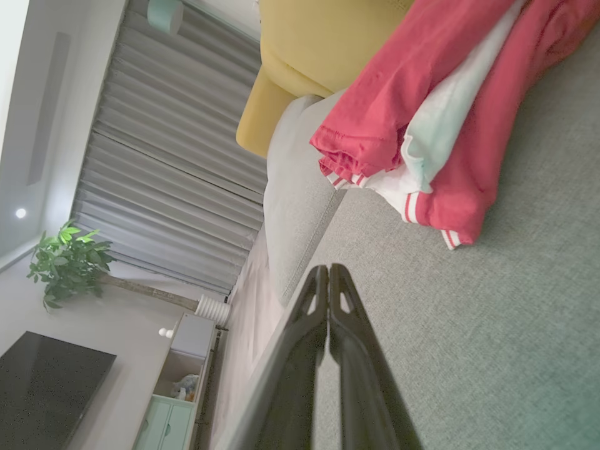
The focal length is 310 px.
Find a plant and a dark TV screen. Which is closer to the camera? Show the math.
Plant: pixel (69, 263), depth ≈ 279.6 cm
Dark TV screen: pixel (19, 388), depth ≈ 202.2 cm
Depths: 202.2 < 279.6
Closer: dark TV screen
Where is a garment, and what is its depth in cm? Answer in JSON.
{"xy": [437, 124], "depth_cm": 16.4}
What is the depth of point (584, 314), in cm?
11.5
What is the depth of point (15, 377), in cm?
206.7
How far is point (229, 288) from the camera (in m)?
4.148
